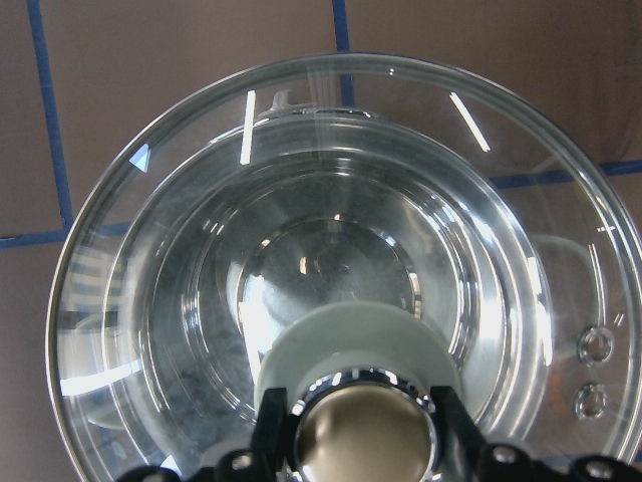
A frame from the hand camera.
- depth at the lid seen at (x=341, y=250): 0.296 m
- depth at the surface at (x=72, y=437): 0.204 m
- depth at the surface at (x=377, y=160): 0.246 m
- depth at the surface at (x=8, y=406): 0.400 m
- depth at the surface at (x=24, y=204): 0.382 m
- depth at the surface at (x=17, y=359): 0.396 m
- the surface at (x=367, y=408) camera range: 0.134 m
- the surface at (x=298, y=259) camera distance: 0.297 m
